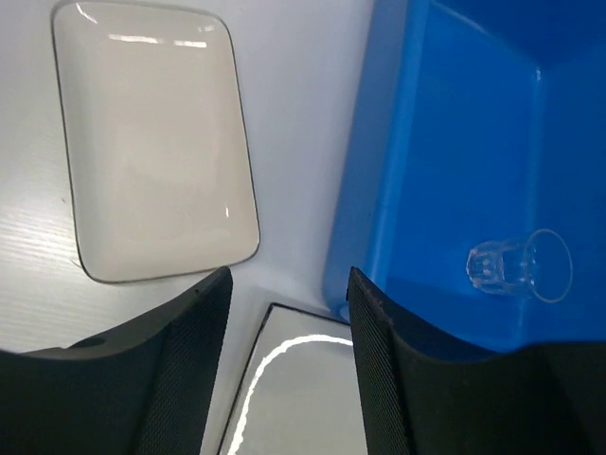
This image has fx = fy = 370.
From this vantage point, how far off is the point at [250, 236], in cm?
That's 38.0 centimeters.
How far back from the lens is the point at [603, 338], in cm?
Its depth is about 42.8 centimeters.
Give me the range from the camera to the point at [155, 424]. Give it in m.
It's roughly 0.073 meters from the lens.
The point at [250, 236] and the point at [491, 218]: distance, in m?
About 0.345 meters, straight-line.
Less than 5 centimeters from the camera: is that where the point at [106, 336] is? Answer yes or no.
no
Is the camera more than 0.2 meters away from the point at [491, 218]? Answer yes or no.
yes
